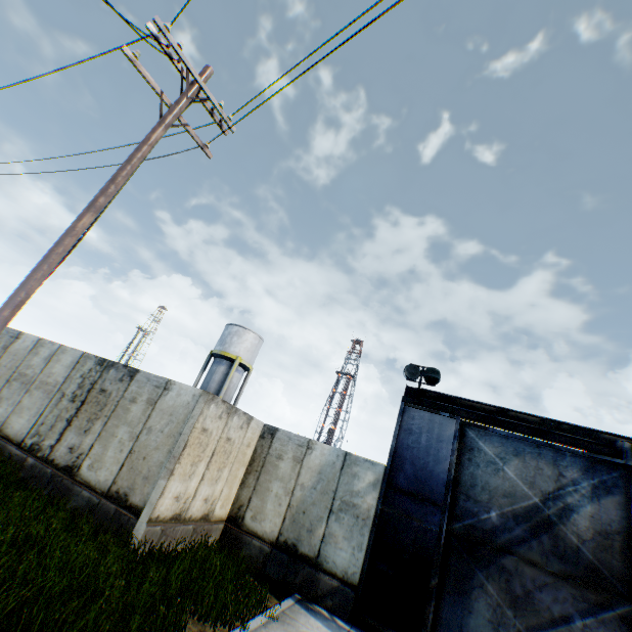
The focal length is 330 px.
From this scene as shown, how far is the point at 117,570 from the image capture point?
217 inches

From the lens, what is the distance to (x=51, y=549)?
546 centimetres

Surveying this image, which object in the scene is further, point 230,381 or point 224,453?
point 230,381

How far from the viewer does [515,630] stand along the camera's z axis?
23.0 feet

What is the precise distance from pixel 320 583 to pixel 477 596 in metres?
3.68

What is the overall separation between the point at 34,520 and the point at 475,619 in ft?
31.1

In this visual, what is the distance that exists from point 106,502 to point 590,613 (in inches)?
424

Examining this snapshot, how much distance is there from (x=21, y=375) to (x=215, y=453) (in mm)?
7227

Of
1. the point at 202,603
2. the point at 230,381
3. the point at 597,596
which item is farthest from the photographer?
the point at 230,381

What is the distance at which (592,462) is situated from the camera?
320 inches

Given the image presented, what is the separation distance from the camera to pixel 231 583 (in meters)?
6.81

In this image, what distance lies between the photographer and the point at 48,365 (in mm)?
10453

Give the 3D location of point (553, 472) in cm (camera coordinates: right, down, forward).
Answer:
(597, 396, 820)

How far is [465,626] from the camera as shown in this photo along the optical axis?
7.28 meters

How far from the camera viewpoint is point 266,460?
405 inches

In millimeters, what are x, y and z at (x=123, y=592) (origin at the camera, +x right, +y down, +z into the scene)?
(-2985, 4297, 5062)

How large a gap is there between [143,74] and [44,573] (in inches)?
339

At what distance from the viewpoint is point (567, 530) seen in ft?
24.9

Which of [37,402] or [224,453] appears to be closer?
[224,453]

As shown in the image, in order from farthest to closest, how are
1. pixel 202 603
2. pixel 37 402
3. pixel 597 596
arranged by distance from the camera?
pixel 37 402 → pixel 597 596 → pixel 202 603

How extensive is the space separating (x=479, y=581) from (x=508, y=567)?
30.1 inches

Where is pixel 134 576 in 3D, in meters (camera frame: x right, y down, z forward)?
(-3.19, 4.58, 5.74)
